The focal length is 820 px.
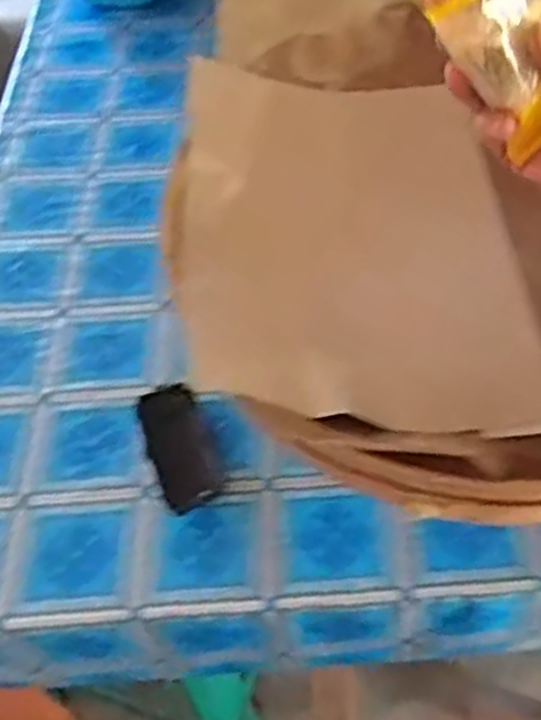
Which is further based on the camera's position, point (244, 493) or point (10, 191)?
point (10, 191)

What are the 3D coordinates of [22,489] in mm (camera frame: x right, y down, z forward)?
(-196, 98, 703)

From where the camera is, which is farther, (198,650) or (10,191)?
(10,191)

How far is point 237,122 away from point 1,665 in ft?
1.55

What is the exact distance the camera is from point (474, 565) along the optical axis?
0.63m

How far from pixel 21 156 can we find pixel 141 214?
0.18 m

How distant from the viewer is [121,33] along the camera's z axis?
3.332ft

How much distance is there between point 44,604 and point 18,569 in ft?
0.11

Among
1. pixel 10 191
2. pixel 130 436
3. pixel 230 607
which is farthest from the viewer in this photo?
pixel 10 191

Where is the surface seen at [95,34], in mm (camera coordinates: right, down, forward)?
(-229, -426, 1042)

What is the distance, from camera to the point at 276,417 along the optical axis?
0.54 metres

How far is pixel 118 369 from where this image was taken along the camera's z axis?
761 millimetres

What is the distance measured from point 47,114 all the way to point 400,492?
0.66 metres

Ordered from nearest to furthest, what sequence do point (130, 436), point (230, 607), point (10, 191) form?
1. point (230, 607)
2. point (130, 436)
3. point (10, 191)

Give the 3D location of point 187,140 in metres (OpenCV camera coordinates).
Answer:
(-0.069, -0.184, 0.670)

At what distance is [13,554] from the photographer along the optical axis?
67.6cm

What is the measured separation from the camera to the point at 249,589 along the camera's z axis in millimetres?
647

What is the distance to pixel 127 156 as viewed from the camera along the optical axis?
2.983ft

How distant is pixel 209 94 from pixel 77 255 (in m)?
0.24

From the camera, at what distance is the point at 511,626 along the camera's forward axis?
2.237 feet

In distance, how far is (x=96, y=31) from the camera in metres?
1.04

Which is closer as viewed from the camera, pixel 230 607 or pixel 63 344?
pixel 230 607

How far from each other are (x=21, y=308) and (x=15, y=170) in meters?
0.20
